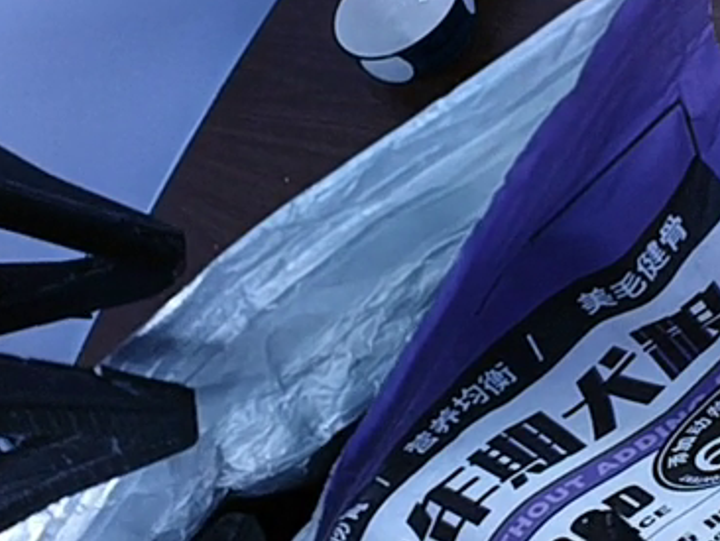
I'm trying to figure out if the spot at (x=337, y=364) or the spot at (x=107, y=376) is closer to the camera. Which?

spot at (x=107, y=376)

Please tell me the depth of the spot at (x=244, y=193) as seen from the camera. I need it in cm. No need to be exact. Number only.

58

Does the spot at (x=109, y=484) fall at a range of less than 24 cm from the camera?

Yes.

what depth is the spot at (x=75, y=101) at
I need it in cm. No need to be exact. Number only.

59

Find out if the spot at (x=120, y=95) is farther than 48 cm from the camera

Yes.

